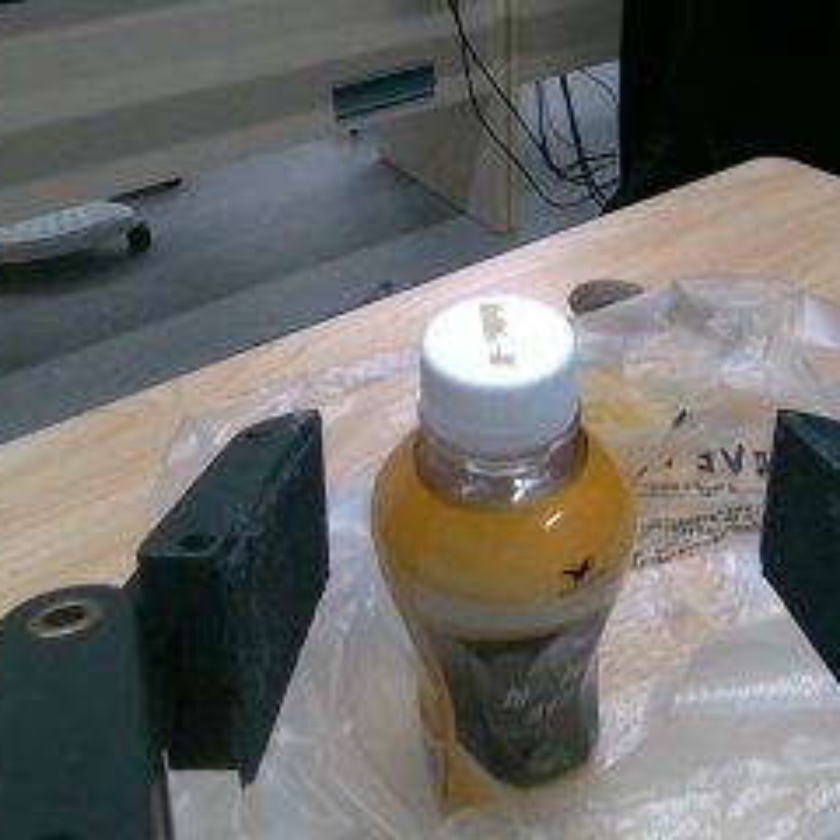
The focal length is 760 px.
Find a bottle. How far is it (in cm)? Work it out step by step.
Location: (505, 512)
Edges: (386, 575), (631, 513)
Span in the image = √((631 - 386)² + (575 - 513)²) = 253 px
Real span ≈ 5.3 cm
Depth = focal length · real span / span in the image = 760 · 5.3 / 253 = 15.9 cm
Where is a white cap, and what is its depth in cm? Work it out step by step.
Location: (498, 365)
Edges: (421, 376), (575, 376)
Span in the image = 575 - 421 = 154 px
Real span ≈ 2.8 cm
Depth = focal length · real span / span in the image = 760 · 2.8 / 154 = 13.8 cm
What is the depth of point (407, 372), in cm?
27.8
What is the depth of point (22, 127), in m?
1.129
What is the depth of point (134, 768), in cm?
4.9
